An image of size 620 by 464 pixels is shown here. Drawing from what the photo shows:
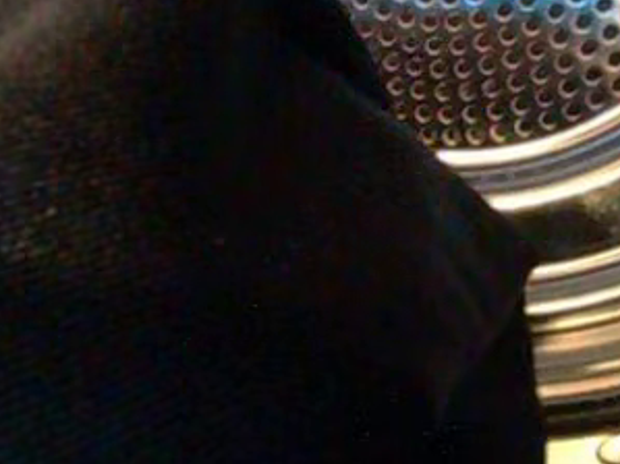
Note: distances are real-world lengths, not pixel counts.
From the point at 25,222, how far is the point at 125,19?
0.019 metres

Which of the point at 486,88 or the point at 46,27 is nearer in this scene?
the point at 46,27

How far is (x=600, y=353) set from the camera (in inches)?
16.18

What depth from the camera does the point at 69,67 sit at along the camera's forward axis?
0.214 ft

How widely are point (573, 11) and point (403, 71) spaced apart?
9.5cm

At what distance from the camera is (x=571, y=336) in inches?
16.62

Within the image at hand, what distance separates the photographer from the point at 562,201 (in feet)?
1.458

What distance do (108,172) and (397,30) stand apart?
41.3 cm

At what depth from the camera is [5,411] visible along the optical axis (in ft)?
0.199

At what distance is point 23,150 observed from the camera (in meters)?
0.063

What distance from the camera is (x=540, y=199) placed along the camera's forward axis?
449mm

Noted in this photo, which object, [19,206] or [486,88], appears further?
[486,88]

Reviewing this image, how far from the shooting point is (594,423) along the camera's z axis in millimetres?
382

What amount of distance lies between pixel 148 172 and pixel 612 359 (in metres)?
0.380

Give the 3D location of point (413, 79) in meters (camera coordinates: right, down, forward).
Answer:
(0.057, -0.086, 0.463)

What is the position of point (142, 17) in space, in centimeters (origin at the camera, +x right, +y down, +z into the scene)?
(-1.4, -1.8, 6.9)

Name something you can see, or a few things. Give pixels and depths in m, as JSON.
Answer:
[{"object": "black garment", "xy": [27, 216], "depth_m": 0.062}]
